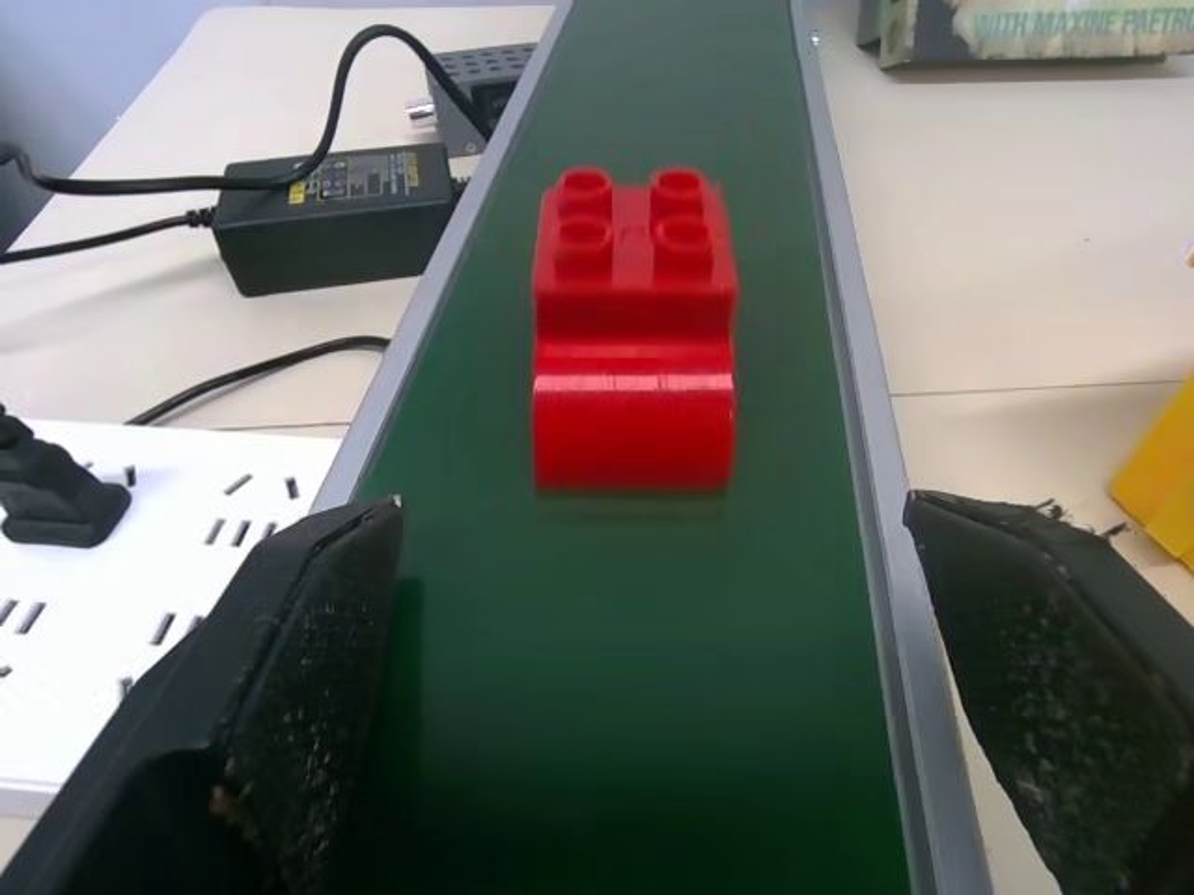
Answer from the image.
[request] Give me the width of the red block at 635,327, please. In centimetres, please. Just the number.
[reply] 3.2
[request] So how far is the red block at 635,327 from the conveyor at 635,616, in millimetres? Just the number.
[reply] 46
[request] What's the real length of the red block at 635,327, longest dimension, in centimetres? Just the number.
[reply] 5.4
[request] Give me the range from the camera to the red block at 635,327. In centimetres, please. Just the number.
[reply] 11.9
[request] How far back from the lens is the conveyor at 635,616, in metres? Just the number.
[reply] 0.107
